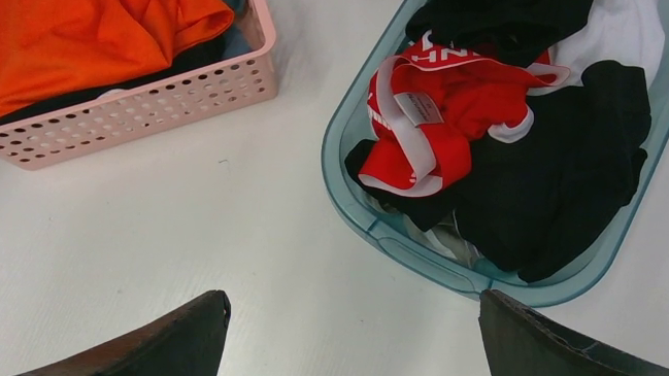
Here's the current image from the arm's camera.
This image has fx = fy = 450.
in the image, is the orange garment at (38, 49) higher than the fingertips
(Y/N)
Y.

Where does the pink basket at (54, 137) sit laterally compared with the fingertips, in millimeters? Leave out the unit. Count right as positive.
-275

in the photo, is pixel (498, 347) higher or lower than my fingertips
Lower.

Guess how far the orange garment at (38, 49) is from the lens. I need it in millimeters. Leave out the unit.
369

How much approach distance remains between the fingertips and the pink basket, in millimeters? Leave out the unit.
251

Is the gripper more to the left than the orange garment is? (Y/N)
N.

